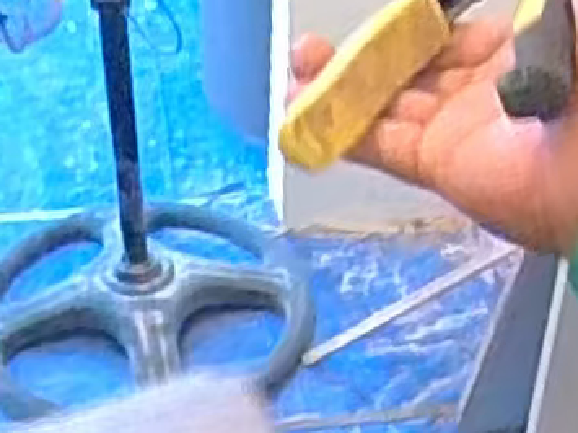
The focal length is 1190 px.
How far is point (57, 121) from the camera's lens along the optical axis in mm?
2140

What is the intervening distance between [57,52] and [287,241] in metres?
0.696

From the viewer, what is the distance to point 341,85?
38.5 centimetres

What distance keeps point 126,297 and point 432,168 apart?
4.346 ft

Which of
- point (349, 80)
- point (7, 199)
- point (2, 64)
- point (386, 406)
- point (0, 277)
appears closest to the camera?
point (349, 80)

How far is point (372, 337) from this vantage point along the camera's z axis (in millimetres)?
1711

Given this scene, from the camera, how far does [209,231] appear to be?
6.332 feet

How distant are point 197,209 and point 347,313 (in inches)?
13.99

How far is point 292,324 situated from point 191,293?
0.152 m

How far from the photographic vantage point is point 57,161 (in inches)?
80.74

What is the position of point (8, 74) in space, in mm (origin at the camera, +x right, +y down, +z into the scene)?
(-526, -268, 2256)

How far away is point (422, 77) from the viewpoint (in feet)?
1.425

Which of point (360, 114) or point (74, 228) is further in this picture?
point (74, 228)

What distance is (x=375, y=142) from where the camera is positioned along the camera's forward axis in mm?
401

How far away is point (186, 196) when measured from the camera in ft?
6.545

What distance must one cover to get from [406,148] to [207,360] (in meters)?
1.273

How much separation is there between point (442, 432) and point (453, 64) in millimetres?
1206

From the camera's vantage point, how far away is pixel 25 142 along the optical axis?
2.093m

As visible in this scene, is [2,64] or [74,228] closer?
[74,228]

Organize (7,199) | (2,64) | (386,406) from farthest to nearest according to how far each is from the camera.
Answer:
(2,64) > (7,199) > (386,406)

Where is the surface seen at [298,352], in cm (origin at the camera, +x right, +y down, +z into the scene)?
(1.4, 19.4, 169.5)

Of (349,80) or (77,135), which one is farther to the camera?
(77,135)

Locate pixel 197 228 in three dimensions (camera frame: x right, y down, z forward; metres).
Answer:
(-0.148, 0.020, 1.943)
